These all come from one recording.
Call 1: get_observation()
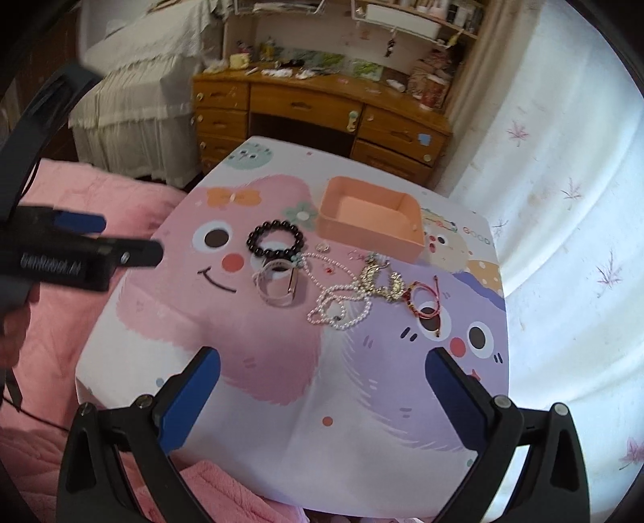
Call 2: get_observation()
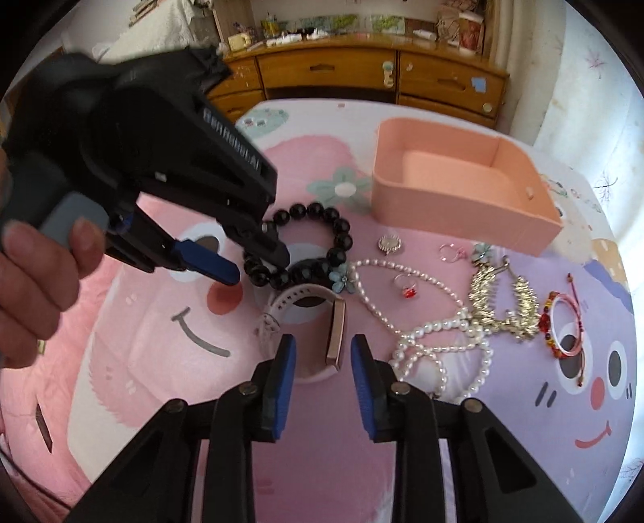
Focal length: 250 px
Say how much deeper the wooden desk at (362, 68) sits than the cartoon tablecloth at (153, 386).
401 mm.
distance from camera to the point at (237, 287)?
191 mm.
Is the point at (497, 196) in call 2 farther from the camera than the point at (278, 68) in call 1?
Nope.
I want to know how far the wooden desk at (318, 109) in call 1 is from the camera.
805 mm.
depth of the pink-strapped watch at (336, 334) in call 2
141 mm.
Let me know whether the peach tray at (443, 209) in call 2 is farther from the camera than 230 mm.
Nope.
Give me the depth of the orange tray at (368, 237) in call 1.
375 mm.
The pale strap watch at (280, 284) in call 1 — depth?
342 mm.
